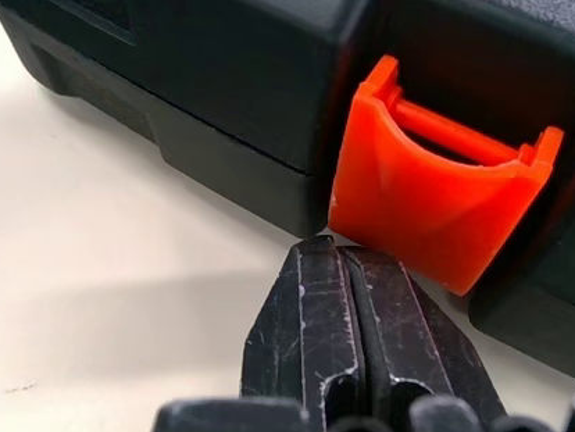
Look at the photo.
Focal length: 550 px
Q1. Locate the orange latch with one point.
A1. 443,189

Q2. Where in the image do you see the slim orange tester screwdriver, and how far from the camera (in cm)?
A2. not in this picture

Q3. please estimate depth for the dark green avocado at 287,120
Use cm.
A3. dark green avocado not visible

